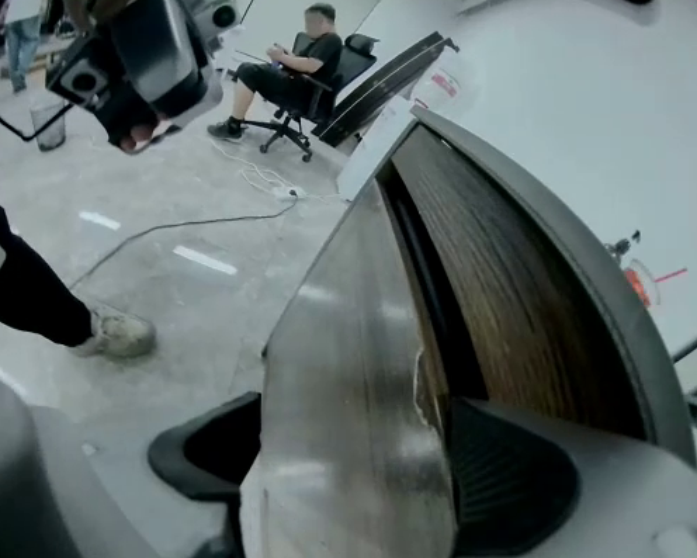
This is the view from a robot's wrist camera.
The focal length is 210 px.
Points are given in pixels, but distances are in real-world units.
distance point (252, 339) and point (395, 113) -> 1.54 m
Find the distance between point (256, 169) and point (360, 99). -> 1.57 m
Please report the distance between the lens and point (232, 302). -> 0.75 m
